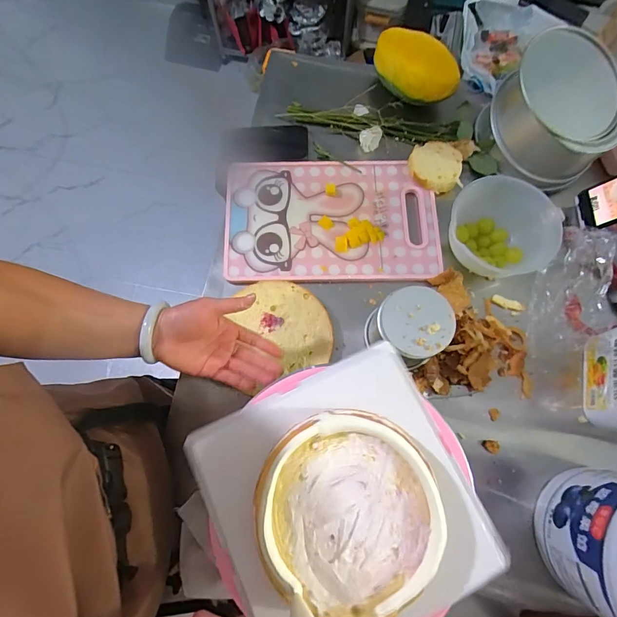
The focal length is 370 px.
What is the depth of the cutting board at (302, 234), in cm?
63.1
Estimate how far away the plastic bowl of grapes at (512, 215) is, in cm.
58.6
